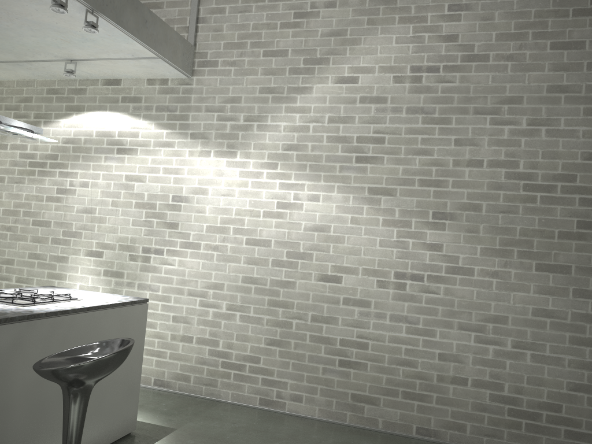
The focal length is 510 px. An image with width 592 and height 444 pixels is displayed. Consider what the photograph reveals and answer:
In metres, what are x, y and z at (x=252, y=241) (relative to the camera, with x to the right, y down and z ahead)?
(-0.39, 0.18, 4.67)

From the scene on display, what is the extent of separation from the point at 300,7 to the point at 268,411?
11.9 ft

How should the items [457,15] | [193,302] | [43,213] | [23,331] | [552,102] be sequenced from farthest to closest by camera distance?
[43,213], [193,302], [457,15], [552,102], [23,331]

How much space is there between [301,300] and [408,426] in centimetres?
134

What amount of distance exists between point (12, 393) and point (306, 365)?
2402 millimetres

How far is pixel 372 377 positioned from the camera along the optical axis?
4279 millimetres

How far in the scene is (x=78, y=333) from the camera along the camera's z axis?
3099 mm

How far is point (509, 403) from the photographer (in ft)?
13.0

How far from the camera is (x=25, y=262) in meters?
5.39

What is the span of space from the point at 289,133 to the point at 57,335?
2591 mm

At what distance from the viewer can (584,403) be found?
382 cm

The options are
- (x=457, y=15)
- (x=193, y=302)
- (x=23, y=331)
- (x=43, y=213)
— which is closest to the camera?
(x=23, y=331)

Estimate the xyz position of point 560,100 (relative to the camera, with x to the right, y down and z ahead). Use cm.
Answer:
(207, -95, 401)

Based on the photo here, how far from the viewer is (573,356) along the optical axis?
3.86 meters

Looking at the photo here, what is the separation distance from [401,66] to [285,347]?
8.63 feet

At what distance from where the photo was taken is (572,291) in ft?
12.8

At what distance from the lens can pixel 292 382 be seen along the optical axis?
176 inches

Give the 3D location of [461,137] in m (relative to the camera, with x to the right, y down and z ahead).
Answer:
(1.36, -0.69, 4.20)

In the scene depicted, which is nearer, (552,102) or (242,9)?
(552,102)

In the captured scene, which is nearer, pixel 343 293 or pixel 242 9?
pixel 343 293

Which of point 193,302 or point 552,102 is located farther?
point 193,302

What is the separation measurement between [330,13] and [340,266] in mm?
2266

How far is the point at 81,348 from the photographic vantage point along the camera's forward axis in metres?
2.63
